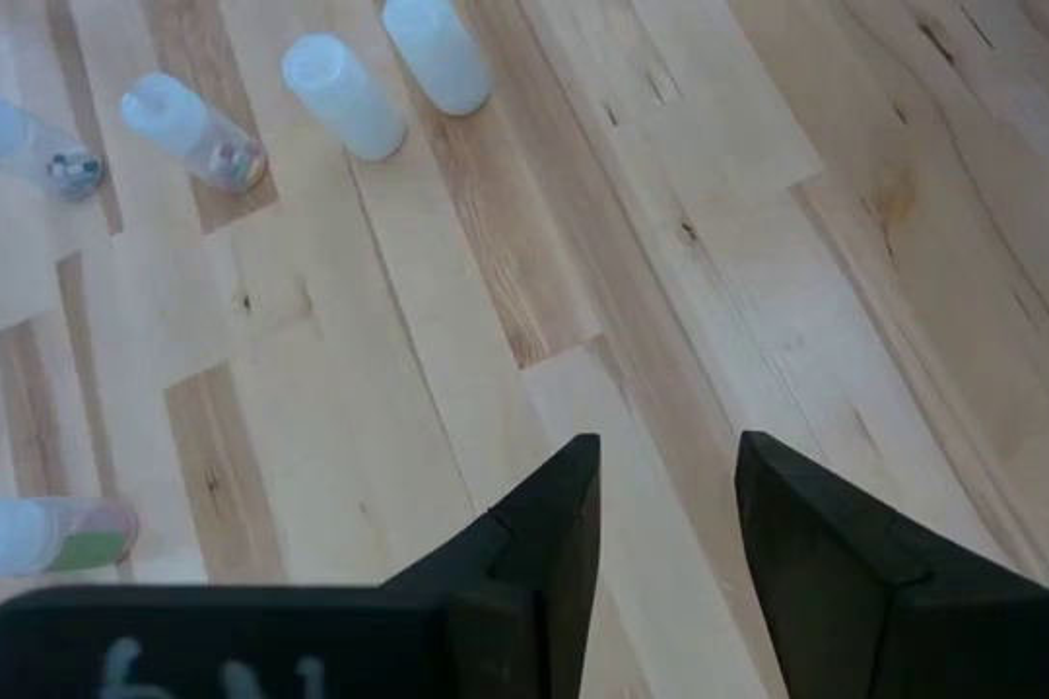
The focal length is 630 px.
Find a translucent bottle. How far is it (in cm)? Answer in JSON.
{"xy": [49, 534], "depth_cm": 26.6}
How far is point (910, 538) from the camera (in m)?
0.067
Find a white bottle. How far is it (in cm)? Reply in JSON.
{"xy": [335, 86], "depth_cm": 28.3}
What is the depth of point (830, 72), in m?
0.315
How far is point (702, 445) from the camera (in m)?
0.281
